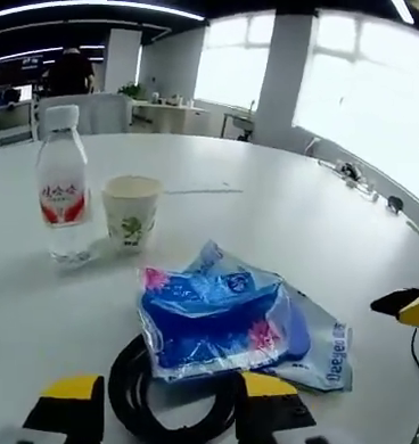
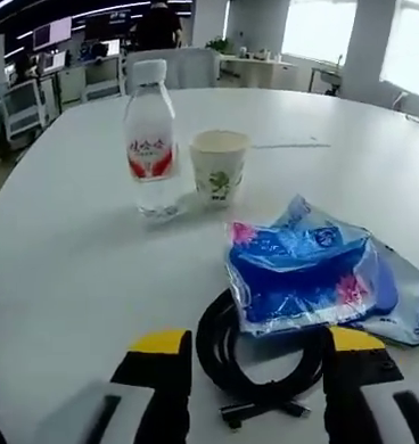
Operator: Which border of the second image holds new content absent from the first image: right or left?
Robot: left
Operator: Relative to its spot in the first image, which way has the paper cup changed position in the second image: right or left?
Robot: right
